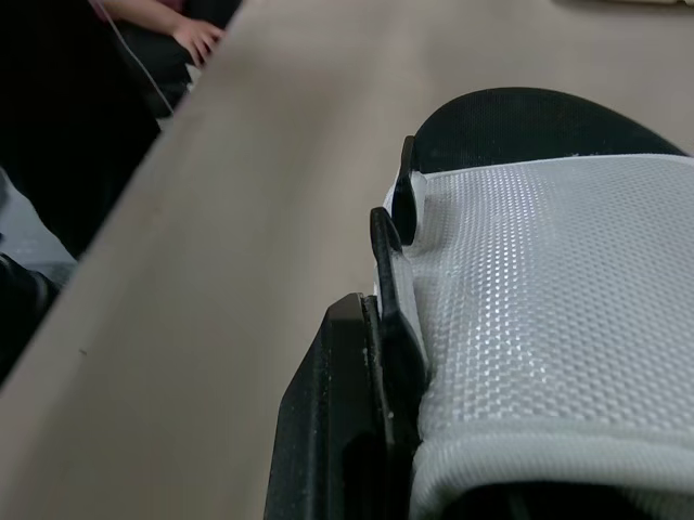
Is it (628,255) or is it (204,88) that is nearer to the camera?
(628,255)

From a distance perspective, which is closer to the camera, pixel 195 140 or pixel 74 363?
pixel 74 363

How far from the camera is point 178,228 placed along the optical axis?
0.592 feet

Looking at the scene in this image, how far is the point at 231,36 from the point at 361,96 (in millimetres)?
149

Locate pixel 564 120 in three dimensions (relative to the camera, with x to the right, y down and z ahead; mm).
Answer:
(58, -38, 112)

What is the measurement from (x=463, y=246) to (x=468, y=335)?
0.022 meters

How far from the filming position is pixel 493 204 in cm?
9.3

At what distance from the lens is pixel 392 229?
0.079 meters

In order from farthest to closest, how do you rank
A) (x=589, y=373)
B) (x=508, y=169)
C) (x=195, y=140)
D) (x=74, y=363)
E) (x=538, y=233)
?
(x=195, y=140) → (x=74, y=363) → (x=508, y=169) → (x=538, y=233) → (x=589, y=373)

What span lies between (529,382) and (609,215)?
4.4cm

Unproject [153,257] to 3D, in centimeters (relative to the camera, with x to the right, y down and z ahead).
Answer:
(-7.9, -0.2, 17.1)

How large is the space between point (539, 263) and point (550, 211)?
0.061 feet

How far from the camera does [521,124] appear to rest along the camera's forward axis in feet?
0.352

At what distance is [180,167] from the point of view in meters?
0.210

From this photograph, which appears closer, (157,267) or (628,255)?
(628,255)

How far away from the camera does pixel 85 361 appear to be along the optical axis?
14.3 cm

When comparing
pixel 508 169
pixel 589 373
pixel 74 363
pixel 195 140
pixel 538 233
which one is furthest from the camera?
pixel 195 140

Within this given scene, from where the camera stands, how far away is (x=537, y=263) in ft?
0.245

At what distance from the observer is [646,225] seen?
0.079 meters

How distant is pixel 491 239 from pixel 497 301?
0.017 meters

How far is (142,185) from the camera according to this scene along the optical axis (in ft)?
0.675

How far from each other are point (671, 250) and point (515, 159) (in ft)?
0.144

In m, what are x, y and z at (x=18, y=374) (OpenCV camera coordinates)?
(-0.113, 0.038, 0.145)
